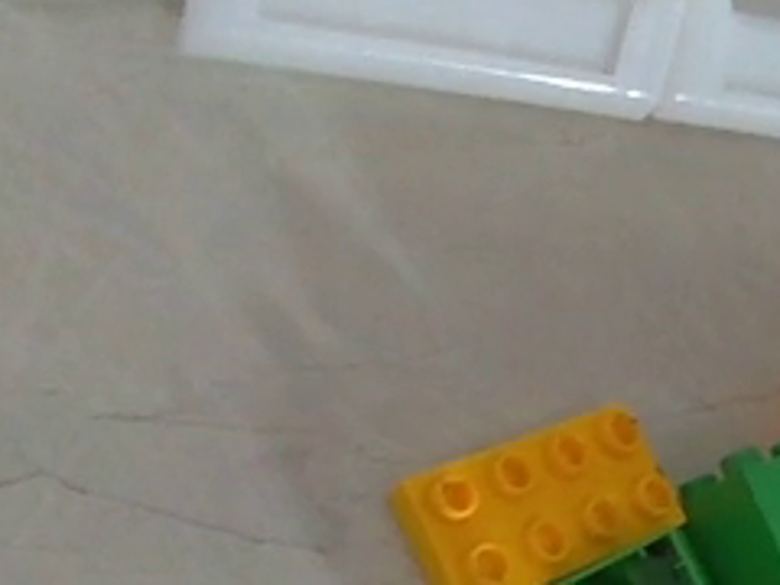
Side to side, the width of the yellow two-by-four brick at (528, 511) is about 3 cm.
